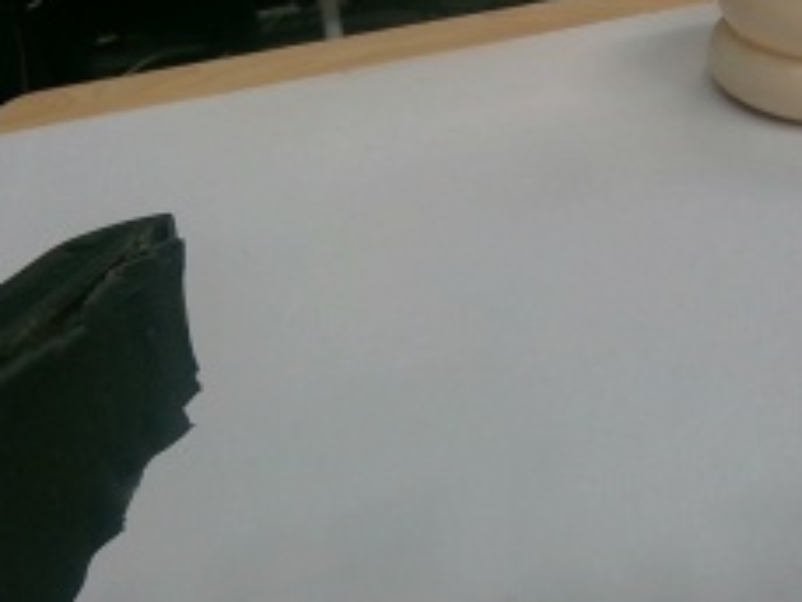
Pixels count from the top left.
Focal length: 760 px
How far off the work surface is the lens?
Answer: The camera is at 7.1 inches.
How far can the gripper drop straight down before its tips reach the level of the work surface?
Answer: I'd estimate 4.3 inches.
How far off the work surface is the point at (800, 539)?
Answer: Its height is 0.0 inches.
